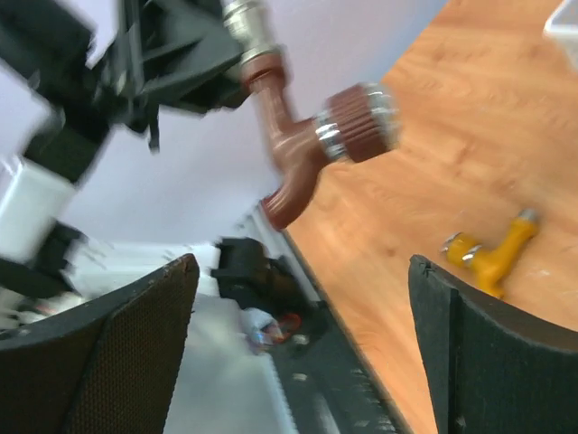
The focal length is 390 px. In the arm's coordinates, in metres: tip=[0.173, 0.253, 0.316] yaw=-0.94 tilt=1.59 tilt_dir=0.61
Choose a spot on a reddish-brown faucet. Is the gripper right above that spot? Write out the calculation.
Reddish-brown faucet: pixel (350, 131)
Going straight down, the gripper lands at: (558, 423)
Gap right in the picture: about 0.019 m, after correcting for the viewing angle (in raw pixels, the point is left of the landing spot)
Gap up in the picture: about 0.079 m
Picture right, in the arm's axes = (cos(yaw), sin(yaw)) = (cos(-0.94), sin(-0.94)) = (0.590, -0.808)
Picture up, in the arm's axes = (-sin(yaw), cos(yaw)) = (0.808, 0.590)
Move = gap right * picture right + gap up * picture up = 0.019 * (0.590, -0.808) + 0.079 * (0.808, 0.590) = (0.075, 0.031) m
Goal = tip + move = (0.173, 0.253) + (0.075, 0.031) = (0.248, 0.284) m
Length of the move = sqrt(0.075^2 + 0.031^2) = 0.081 m
Lined up (within 0.02 m)? 0.081 >= 0.02, so no
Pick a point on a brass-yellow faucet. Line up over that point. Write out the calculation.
Brass-yellow faucet: pixel (489, 262)
Going straight down, the gripper lands at: (558, 423)
Gap right in the picture: about -0.004 m
Gap up in the picture: about 0.152 m
Picture right, in the arm's axes = (cos(yaw), sin(yaw)) = (cos(-0.94), sin(-0.94)) = (0.590, -0.808)
Picture up, in the arm's axes = (-sin(yaw), cos(yaw)) = (0.808, 0.590)
Move = gap right * picture right + gap up * picture up = -0.004 * (0.590, -0.808) + 0.152 * (0.808, 0.590) = (0.120, 0.093) m
Goal = tip + move = (0.173, 0.253) + (0.120, 0.093) = (0.293, 0.346) m
Length of the move = sqrt(0.120^2 + 0.093^2) = 0.152 m
Lined up before moving (within 0.02 m)? 0.152 >= 0.02, so no
